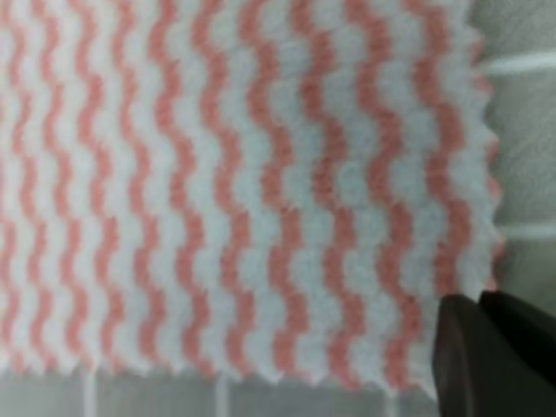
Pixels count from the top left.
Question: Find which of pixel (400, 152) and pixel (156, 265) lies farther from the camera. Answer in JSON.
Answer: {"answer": "pixel (156, 265)"}

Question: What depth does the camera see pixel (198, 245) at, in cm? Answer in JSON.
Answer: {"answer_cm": 15.2}

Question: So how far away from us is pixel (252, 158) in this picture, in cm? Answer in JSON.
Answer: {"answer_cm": 14.5}

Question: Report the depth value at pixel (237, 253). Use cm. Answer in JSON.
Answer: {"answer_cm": 14.7}

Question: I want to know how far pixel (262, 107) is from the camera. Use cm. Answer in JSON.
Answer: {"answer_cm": 14.3}

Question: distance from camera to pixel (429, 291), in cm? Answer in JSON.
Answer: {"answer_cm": 12.7}

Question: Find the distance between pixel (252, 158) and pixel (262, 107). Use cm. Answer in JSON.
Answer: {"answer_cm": 1.4}

